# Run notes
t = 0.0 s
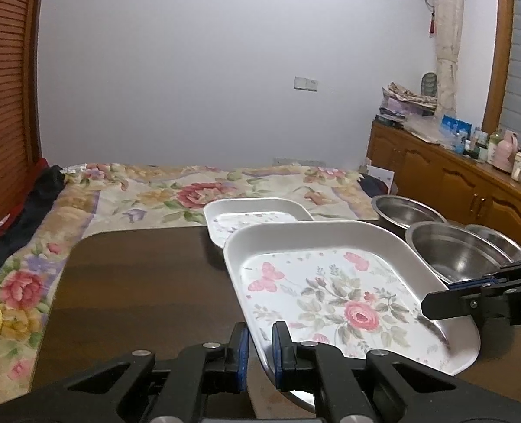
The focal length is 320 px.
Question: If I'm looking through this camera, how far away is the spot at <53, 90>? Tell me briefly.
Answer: Close to 5.6 feet.

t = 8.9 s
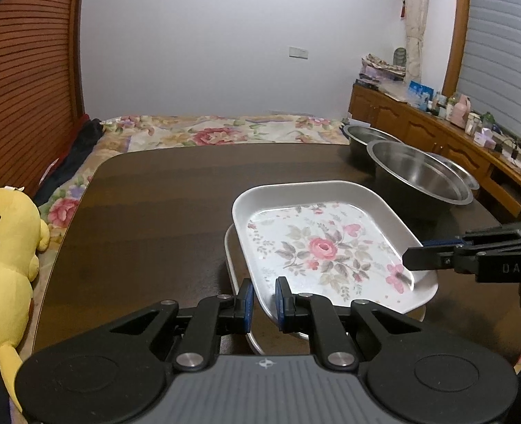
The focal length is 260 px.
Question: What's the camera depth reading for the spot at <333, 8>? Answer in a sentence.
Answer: Its depth is about 5.4 feet.

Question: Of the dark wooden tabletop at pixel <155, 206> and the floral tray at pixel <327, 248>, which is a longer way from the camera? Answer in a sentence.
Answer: It would be the dark wooden tabletop.

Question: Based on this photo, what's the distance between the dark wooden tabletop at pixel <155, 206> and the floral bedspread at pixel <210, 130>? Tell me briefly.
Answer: roughly 3.4 feet

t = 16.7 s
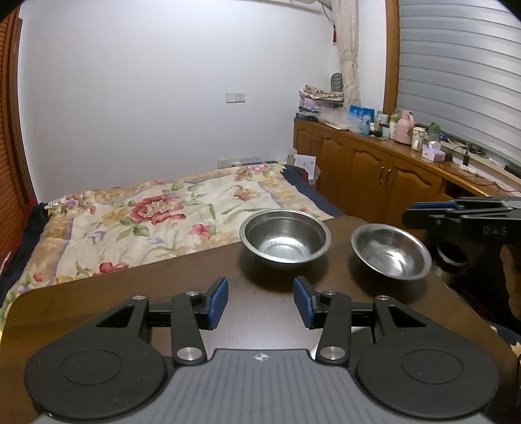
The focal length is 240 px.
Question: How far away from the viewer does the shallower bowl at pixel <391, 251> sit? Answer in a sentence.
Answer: It's about 1.2 feet away.

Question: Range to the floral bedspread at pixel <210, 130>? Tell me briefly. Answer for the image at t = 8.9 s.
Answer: Roughly 4.0 feet.

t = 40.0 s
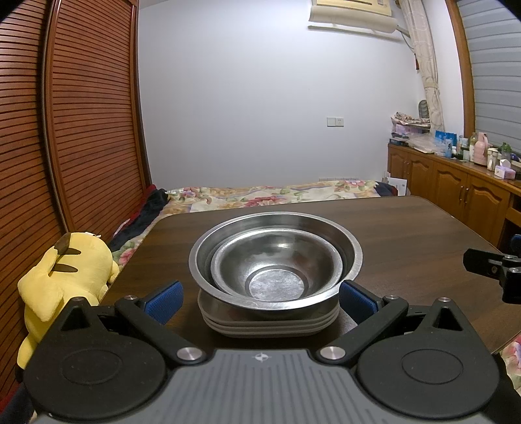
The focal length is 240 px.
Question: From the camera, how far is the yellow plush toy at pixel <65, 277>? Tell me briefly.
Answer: Estimated at 1.6 feet.

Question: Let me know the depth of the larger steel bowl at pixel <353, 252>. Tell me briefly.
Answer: 0.7 feet or so.

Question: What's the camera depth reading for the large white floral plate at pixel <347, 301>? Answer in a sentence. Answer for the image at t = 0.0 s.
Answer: It's about 0.6 feet away.

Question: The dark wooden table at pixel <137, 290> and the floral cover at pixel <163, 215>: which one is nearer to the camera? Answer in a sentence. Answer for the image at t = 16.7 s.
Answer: The dark wooden table sits closer.

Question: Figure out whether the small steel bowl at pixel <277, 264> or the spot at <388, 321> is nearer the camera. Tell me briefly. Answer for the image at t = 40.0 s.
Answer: The spot at <388, 321>, I think.

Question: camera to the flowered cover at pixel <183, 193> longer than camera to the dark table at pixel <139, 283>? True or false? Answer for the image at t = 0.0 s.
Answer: true

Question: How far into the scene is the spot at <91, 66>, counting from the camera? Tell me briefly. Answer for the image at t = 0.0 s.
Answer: Maybe 5.7 feet.

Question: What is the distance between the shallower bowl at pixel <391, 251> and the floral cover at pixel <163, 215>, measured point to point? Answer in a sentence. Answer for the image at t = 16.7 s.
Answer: My estimate is 3.0 feet.

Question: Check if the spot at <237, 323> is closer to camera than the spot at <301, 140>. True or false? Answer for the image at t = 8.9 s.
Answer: true

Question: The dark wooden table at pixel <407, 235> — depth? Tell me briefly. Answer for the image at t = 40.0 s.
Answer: Somewhere near 1.3 feet.

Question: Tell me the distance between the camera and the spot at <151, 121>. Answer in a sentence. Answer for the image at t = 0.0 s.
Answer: I'd say 6.6 feet.

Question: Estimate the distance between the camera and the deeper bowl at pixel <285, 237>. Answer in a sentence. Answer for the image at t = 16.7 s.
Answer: That's 1.3 feet.

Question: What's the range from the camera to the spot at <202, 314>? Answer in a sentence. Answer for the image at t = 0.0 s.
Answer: I'd say 1.0 feet.

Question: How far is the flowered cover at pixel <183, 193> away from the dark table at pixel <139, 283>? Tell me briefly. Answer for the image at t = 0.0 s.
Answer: About 3.0 feet, straight-line.

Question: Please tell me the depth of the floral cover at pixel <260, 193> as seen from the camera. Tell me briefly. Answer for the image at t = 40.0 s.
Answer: 5.0 feet or so.

